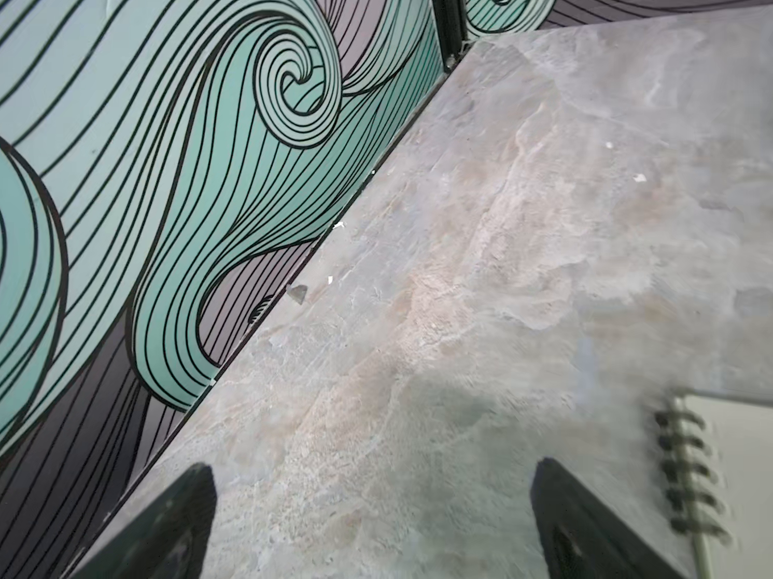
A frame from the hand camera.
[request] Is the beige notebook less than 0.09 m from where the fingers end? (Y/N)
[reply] N
